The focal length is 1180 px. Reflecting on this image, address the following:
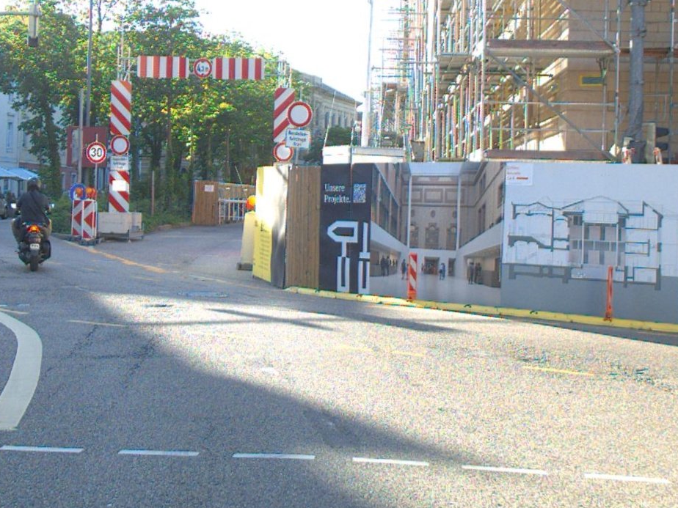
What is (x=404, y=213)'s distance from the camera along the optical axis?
59.1 ft

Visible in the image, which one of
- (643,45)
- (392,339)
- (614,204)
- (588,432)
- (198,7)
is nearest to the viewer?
(588,432)

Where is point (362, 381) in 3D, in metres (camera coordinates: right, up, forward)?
(0.19, -1.02, 10.11)

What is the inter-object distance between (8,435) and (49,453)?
642 millimetres

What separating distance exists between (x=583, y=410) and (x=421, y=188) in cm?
886

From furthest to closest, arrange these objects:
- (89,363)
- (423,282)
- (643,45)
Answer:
(643,45)
(423,282)
(89,363)

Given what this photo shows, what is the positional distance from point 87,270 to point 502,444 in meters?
15.5

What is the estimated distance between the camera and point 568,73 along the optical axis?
80.7ft

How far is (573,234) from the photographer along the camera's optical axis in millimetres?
16281

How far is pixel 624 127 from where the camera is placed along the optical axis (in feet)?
80.5

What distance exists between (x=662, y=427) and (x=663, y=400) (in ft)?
4.42

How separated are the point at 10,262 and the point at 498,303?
35.6 ft

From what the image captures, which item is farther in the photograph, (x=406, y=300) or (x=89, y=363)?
(x=406, y=300)

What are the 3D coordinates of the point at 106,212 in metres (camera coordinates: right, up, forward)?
(-6.98, 1.18, 35.19)

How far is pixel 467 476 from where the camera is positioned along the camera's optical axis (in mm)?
6718

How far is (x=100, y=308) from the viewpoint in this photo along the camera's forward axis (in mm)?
15600

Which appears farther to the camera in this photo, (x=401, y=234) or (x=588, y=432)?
(x=401, y=234)

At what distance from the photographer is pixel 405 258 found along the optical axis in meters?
18.0

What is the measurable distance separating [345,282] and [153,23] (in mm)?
35715

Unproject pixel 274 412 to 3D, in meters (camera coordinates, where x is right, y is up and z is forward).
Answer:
(-0.45, -1.07, 8.42)

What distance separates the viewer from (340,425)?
8.05 m

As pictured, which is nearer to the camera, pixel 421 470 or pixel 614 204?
pixel 421 470

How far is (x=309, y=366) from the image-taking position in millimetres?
10896
